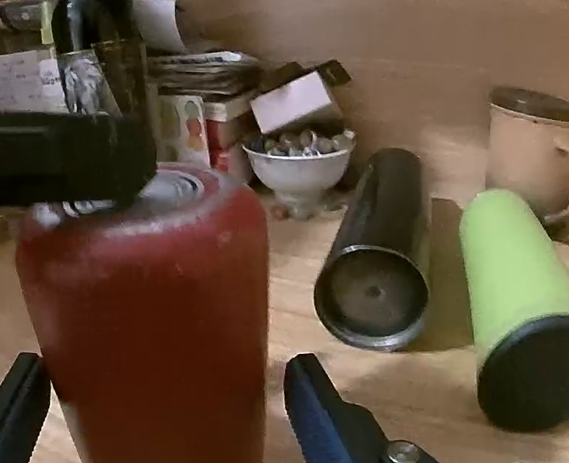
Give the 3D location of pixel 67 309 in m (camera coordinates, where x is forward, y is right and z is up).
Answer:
(0.082, -0.043, -0.016)

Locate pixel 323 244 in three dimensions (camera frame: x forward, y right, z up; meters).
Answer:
(0.365, 0.032, -0.010)

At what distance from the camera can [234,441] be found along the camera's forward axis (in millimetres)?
109

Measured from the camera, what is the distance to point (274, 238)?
0.375 m

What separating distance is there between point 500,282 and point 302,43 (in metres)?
0.341

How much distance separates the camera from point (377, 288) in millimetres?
242

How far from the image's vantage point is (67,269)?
0.261ft

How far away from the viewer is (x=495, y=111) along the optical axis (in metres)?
0.366

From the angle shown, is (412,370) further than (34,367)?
Yes

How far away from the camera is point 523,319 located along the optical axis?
0.174m

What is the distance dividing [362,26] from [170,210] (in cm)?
41.1

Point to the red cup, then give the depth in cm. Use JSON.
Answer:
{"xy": [151, 352], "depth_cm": 8.6}

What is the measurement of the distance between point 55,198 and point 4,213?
430mm

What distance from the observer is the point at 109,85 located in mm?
332

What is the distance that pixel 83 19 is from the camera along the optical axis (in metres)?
0.310

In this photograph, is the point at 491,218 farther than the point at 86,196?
Yes

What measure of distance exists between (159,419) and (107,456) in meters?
0.024

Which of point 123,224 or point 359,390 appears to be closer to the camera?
point 123,224
